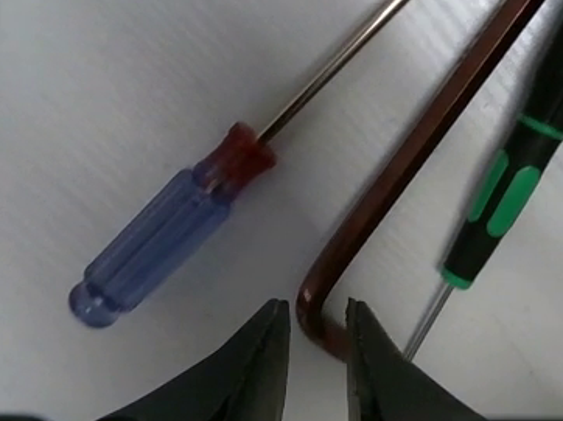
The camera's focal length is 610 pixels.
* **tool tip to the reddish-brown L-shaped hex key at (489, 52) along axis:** 5.2 centimeters
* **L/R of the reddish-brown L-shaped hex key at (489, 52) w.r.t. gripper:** right
